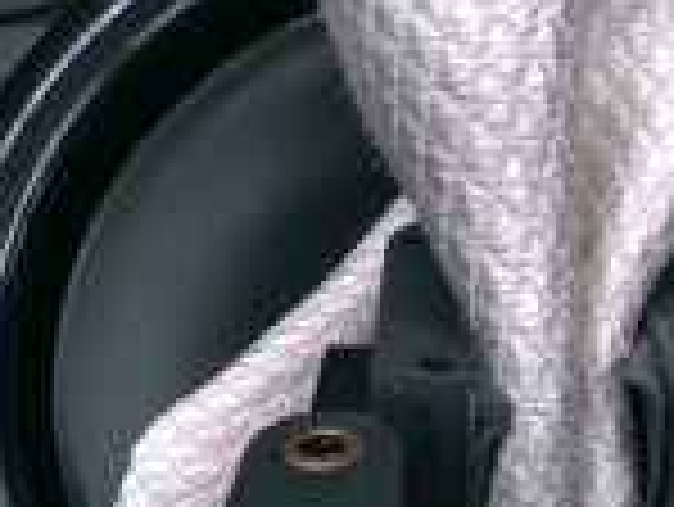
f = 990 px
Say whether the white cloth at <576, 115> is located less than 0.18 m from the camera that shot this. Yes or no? Yes
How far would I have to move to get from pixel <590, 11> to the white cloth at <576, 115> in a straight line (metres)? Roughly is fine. 0.01
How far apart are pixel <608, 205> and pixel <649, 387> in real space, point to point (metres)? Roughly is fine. 0.02
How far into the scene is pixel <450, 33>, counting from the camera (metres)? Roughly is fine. 0.08
